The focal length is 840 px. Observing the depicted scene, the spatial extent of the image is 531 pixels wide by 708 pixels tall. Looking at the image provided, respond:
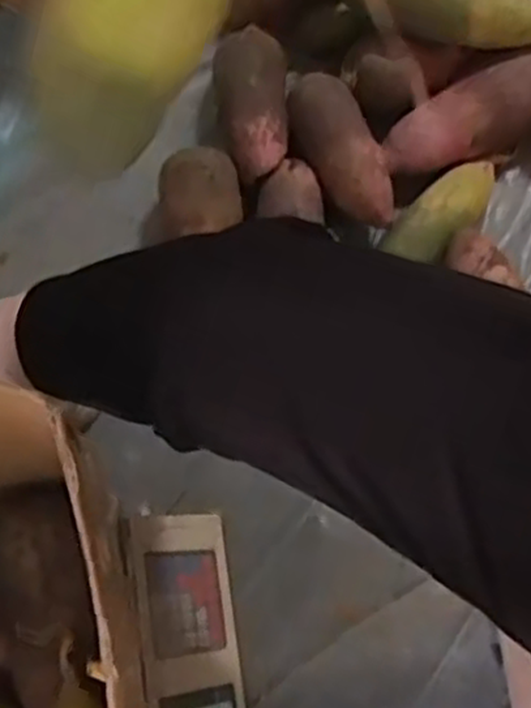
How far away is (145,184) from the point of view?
802 millimetres

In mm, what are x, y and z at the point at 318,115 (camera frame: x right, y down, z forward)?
(48, -213, 752)

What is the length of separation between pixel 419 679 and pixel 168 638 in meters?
0.212

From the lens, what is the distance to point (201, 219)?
723 millimetres

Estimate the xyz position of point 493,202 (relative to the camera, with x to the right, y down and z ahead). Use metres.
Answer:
(0.222, -0.147, 0.822)

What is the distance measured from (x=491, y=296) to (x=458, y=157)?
0.407 meters

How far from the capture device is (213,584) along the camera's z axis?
2.210 ft

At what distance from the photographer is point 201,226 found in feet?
2.375

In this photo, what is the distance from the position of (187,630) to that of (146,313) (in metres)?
0.331

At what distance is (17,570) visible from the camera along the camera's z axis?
1.622 ft

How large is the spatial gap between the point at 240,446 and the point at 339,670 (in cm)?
35.9

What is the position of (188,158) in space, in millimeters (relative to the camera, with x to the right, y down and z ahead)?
(-68, -173, 743)

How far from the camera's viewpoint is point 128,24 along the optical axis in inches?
9.82

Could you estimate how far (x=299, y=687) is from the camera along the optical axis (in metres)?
0.671

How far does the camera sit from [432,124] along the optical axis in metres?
0.783

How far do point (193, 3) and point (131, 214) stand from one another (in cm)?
57.7

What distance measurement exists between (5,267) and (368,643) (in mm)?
488

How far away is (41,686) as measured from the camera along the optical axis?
19.84 inches
